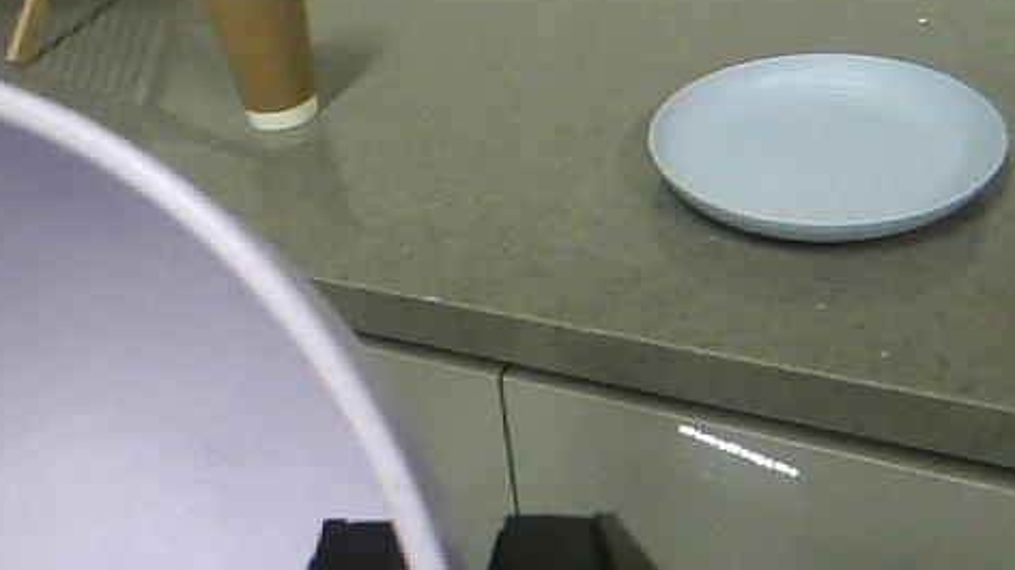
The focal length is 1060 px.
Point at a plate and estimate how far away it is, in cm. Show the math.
Location: (816, 147)
Endpoints: (650, 148), (1005, 148)
Span in the image = 1005 − 650 = 355 px
Real span ≈ 21.9 cm
Distance from the camera = focal length × real span / span in the image = 1060 × 21.9 / 355 = 65.4 cm
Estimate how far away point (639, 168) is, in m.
0.749
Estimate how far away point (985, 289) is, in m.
0.606
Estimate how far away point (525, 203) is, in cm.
73.5
